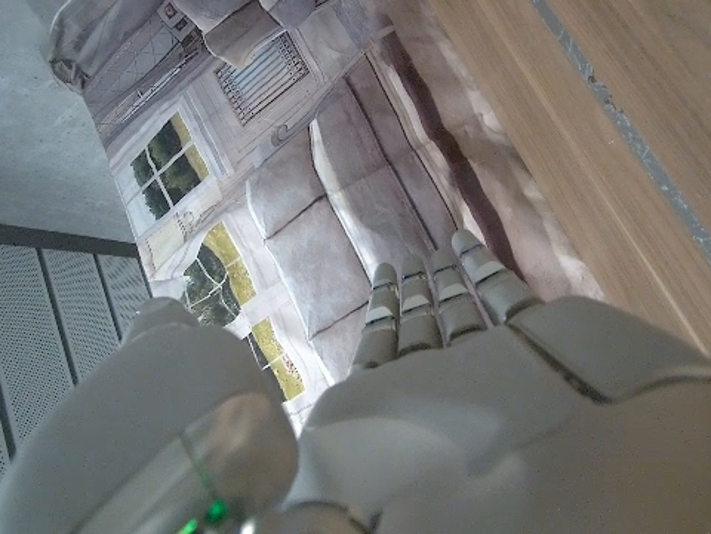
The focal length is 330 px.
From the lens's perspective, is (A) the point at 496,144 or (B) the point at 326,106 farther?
(B) the point at 326,106

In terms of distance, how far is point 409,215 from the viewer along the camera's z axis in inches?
21.28

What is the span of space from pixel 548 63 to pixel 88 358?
1.620m

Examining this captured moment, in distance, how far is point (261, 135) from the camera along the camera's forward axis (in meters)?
0.729

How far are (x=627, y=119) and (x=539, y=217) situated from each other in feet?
0.835

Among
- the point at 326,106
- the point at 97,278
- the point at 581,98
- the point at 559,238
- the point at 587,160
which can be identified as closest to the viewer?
the point at 581,98

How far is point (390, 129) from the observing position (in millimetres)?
570

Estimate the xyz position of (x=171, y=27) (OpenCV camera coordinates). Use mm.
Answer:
(-439, -529, 853)

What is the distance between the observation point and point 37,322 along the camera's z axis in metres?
1.268

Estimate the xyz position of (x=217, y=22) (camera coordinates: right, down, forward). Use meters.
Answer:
(-0.309, -0.507, 0.793)

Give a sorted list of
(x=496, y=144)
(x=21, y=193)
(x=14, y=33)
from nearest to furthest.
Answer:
(x=496, y=144) → (x=14, y=33) → (x=21, y=193)

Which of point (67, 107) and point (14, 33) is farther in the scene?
point (67, 107)

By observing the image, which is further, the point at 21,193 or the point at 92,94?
the point at 21,193

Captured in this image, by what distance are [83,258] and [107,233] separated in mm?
163

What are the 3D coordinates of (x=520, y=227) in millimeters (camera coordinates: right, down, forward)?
(262, -57, 499)

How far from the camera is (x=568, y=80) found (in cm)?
30.6

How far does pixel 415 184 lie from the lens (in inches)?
21.45

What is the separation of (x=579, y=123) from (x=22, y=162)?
152.0 centimetres

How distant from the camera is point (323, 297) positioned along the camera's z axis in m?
0.572

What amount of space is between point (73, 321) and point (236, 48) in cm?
117.1

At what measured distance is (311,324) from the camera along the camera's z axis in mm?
577

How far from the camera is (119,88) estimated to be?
906 mm

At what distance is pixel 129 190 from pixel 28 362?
31.61 inches
